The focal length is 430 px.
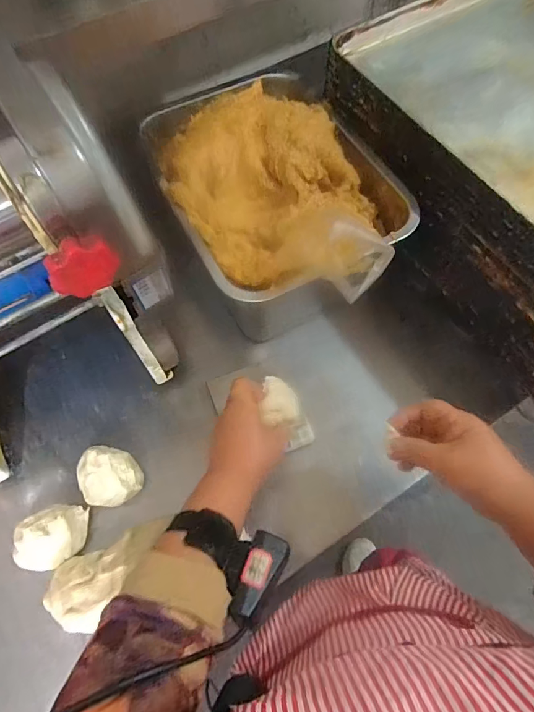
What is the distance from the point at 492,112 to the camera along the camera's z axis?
0.53 metres

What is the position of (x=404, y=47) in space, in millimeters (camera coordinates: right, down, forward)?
(193, -432, 598)

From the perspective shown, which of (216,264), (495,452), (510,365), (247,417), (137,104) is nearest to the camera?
(495,452)

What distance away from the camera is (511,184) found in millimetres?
479

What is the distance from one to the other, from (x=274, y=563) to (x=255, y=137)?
46.3 cm

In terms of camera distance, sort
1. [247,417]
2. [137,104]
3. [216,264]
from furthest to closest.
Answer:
[137,104]
[216,264]
[247,417]

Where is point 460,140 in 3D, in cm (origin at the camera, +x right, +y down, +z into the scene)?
(23.1, -25.8, 51.0)

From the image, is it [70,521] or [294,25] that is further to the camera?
[294,25]

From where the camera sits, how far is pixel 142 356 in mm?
509

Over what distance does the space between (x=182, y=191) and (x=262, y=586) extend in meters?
0.43

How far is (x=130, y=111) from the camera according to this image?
31.20 inches

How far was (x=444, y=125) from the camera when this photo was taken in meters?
0.52

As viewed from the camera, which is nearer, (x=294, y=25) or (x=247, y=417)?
(x=247, y=417)

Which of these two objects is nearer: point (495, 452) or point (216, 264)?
point (495, 452)

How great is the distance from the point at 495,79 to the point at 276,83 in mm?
288

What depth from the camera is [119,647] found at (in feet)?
0.92

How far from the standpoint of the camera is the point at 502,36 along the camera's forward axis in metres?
0.59

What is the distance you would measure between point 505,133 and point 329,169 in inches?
8.42

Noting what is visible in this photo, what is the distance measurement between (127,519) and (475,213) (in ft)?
1.76

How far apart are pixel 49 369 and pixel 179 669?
430 millimetres

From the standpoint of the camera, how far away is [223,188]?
1.705ft

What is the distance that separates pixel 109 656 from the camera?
0.28 m

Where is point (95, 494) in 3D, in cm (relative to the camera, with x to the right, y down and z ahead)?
(-19.6, 15.9, 49.2)
